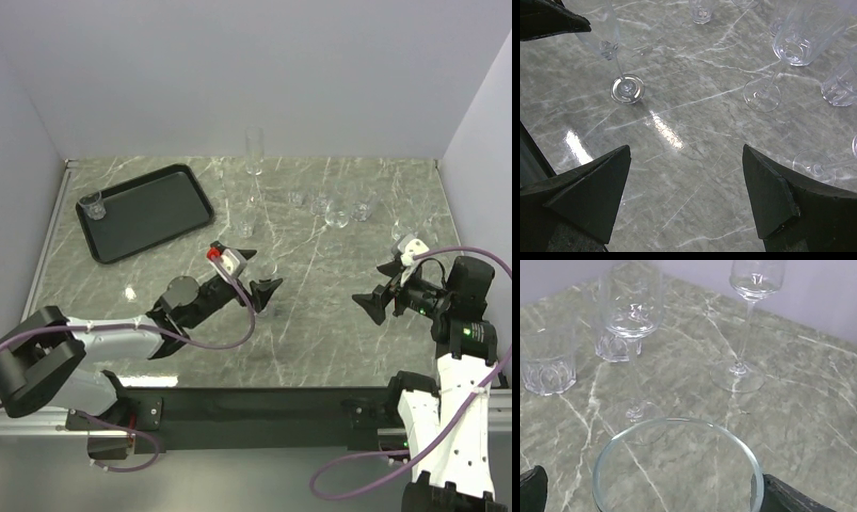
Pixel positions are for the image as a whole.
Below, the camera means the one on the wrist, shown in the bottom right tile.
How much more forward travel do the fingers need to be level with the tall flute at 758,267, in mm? 318 mm in the pointing direction.
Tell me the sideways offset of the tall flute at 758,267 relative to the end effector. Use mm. Maybe 103 mm to the right.
